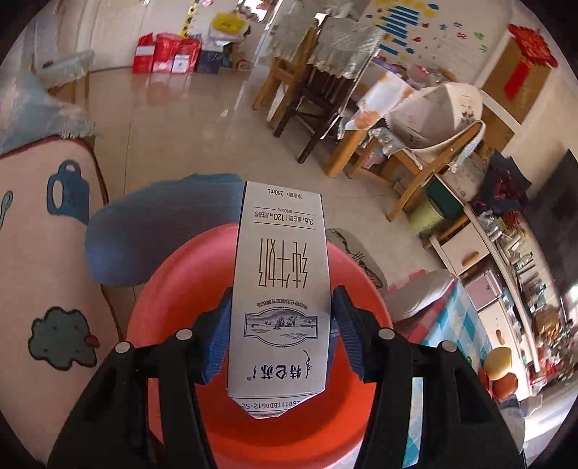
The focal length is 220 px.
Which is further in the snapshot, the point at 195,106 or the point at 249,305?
the point at 195,106

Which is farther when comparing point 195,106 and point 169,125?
point 195,106

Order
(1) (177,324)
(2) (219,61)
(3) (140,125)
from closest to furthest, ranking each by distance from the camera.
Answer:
(1) (177,324) < (3) (140,125) < (2) (219,61)

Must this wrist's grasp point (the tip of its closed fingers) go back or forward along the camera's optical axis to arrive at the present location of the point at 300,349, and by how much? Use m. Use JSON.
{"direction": "back", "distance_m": 0.030}

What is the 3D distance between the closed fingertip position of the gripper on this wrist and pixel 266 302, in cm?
2.4

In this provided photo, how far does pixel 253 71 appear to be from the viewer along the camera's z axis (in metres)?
2.585

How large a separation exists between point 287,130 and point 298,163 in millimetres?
467

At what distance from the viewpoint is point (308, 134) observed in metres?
1.698

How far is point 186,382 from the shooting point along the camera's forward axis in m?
0.050

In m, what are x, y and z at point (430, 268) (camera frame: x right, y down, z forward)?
(0.980, 0.226, 1.256)

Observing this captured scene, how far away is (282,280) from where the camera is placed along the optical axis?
0.373 feet

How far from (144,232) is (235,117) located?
156.3 centimetres

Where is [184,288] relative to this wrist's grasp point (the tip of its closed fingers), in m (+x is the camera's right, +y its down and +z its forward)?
(-0.084, 0.009, 0.037)

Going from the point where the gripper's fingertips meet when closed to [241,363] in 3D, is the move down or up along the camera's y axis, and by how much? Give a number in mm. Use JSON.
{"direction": "down", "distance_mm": 26}

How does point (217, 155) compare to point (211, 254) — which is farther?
point (217, 155)

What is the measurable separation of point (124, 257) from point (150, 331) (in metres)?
0.136

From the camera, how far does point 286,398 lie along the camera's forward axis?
0.089 meters

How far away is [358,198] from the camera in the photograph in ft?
4.474

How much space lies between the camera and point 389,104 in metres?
0.955

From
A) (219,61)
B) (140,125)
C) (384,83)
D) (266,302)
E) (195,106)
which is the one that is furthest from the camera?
(219,61)

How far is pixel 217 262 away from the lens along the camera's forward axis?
19.7 centimetres

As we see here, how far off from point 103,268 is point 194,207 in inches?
5.46

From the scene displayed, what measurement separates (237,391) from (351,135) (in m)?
1.321

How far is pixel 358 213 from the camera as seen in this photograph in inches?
49.52

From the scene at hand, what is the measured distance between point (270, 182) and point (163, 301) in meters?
1.027

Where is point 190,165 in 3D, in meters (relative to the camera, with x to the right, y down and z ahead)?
(-0.467, -0.344, 0.983)

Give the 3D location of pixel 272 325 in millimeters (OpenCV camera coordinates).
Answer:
(-7, 44, 104)
